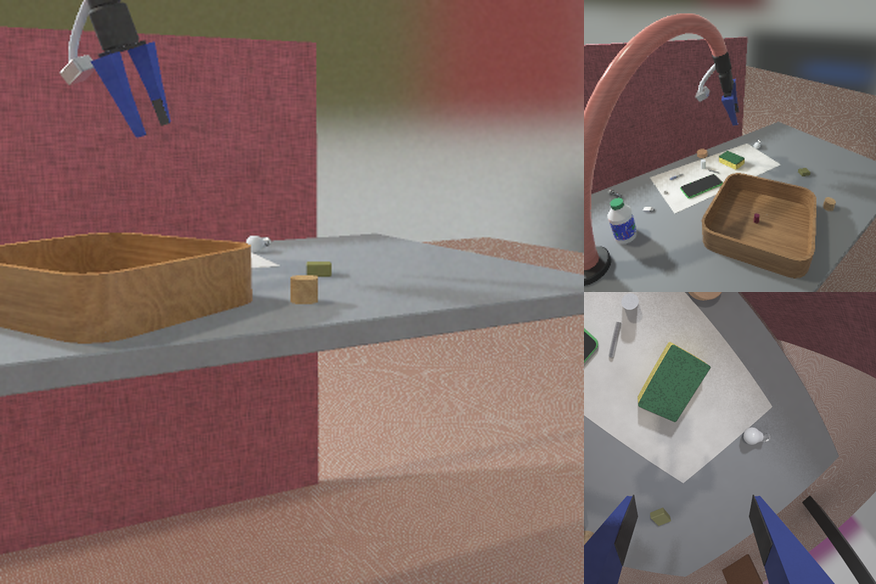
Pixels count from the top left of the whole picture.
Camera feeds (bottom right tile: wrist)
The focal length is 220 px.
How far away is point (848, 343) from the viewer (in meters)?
0.618

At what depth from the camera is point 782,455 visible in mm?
477

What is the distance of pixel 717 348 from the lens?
0.958 ft

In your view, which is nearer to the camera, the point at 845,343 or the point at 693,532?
the point at 693,532

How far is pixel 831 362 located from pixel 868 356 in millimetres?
855

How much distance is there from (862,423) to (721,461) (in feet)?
6.729

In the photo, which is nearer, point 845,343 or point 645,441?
point 645,441

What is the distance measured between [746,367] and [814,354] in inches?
44.84

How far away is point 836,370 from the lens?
1.406 meters

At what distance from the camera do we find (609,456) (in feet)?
1.022

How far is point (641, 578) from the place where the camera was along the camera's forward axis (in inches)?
79.15

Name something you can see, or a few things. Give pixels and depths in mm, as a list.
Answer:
- cylinder (630,301): 185 mm
- bulb (755,436): 372 mm
- block (660,516): 411 mm
- sponge (672,383): 261 mm

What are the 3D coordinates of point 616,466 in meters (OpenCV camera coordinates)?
(-0.189, 0.049, 0.328)

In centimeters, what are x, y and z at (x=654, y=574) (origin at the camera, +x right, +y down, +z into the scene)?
(-79.8, 156.8, 203.5)

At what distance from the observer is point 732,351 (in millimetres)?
304

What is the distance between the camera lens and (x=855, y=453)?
7.125 ft

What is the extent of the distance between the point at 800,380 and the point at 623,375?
30.1cm
